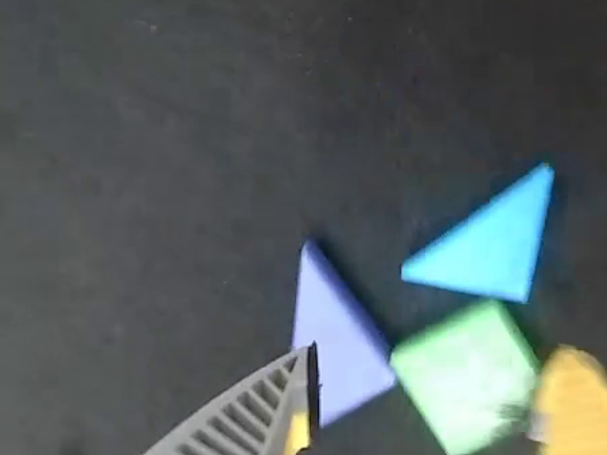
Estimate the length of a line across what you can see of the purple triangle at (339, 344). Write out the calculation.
Physical span ≈ 5.1 cm
Edge pixels: (302, 243), (362, 404)
Span in the image = √((362 - 302)² + (404 - 243)²) = 172 px
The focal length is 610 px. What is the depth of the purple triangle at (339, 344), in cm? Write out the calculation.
Distance = focal length · physical span / span in the image = 610 · 5.1 / 172 = 18.1 cm
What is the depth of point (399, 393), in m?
0.181
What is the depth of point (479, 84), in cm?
15.3
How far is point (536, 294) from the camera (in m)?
0.161
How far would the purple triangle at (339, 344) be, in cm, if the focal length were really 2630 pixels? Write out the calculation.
Distance = focal length · physical span / span in the image = 2630 · 5.1 / 172 = 78.0 cm
